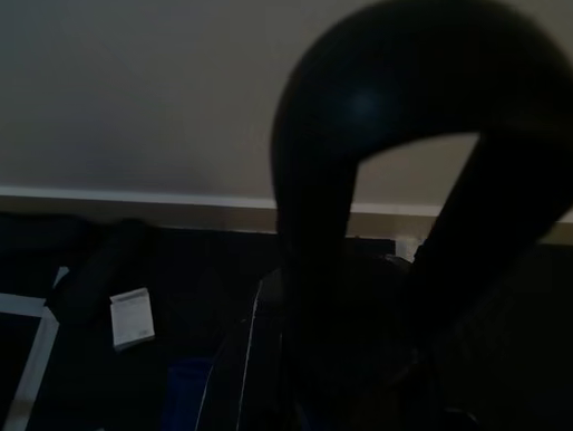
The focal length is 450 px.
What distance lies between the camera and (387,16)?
0.120ft

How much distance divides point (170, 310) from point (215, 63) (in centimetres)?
41.7

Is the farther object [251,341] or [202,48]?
[202,48]

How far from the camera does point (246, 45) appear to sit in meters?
0.444

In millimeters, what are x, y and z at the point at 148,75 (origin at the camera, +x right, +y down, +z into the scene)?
(-153, -155, 494)

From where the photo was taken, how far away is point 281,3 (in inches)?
15.68

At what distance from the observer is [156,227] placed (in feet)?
2.606

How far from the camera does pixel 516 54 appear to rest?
0.037m

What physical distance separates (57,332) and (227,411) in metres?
0.764

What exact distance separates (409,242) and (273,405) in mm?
721

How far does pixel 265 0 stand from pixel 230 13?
3.8 centimetres

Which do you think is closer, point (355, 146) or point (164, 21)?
point (355, 146)

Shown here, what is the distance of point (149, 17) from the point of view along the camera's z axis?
0.426 m

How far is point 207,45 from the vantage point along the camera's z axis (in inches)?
17.66

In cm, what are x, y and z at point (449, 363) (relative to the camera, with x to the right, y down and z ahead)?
(2.5, 2.2, 6.8)

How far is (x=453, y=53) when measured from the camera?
3.5cm

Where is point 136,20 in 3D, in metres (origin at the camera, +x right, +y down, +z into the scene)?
(-0.146, -0.189, 0.430)

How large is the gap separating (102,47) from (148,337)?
0.428 meters

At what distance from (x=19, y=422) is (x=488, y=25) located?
0.810 meters

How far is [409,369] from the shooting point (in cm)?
6.7

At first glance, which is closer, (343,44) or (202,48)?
(343,44)

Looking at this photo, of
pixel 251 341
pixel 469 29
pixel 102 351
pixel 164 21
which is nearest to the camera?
pixel 469 29

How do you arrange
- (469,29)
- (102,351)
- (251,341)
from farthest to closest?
(102,351)
(251,341)
(469,29)
